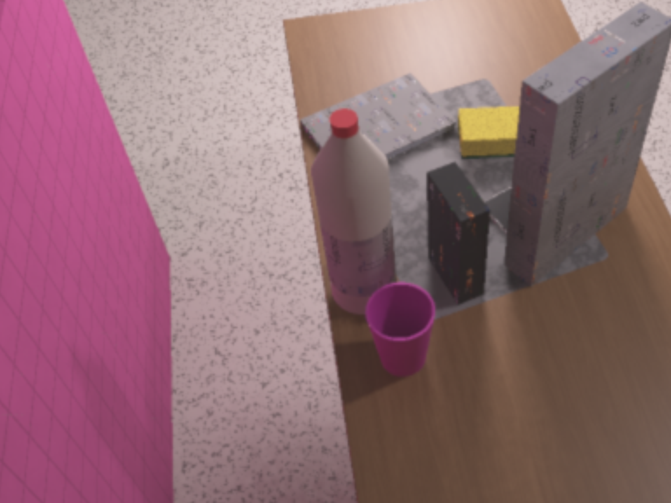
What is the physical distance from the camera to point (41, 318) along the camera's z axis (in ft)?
3.601

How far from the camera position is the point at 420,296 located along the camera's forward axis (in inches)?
39.36

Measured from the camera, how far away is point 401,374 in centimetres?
103.7

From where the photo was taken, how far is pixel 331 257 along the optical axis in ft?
3.392

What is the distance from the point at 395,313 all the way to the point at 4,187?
0.491 m

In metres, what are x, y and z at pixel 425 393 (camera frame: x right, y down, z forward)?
(0.112, 0.175, 1.025)

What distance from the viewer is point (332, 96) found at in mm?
1371

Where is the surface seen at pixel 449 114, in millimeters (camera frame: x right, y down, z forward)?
(181, -217, 1301)

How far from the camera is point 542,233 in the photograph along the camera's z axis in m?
1.018

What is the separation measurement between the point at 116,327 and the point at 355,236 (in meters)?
0.618

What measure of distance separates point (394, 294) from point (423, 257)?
156 millimetres

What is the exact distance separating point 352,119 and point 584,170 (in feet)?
1.004

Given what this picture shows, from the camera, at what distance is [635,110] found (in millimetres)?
983

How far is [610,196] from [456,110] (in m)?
0.325

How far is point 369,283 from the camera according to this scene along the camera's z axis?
3.454 feet

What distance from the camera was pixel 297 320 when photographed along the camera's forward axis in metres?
1.862

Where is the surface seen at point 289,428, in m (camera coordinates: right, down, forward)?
(-0.089, 0.355, 1.705)

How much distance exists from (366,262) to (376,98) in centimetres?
41.3
